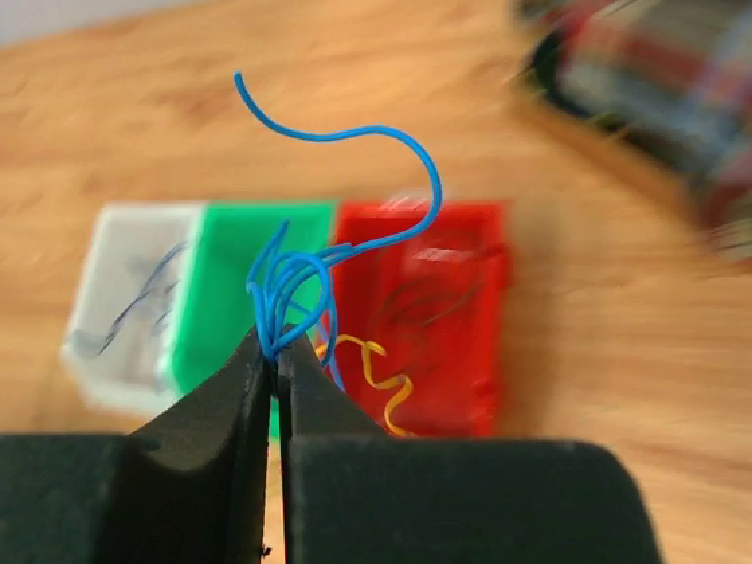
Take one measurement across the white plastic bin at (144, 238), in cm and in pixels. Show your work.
Physical size ~ 18.5 cm
Edges: (115, 408), (142, 205)
Size in the image = sqrt((142 - 115)**2 + (408 - 205)**2) = 205 px
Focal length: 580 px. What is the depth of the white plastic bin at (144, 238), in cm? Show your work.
Distance = focal length * physical size / size in the image = 580 * 18.5 / 205 = 52.3 cm
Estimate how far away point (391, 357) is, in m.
0.455
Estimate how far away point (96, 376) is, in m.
0.529
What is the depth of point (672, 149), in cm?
32.3
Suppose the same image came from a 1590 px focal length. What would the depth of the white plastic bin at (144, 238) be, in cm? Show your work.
Distance = focal length * physical size / size in the image = 1590 * 18.5 / 205 = 143.5 cm
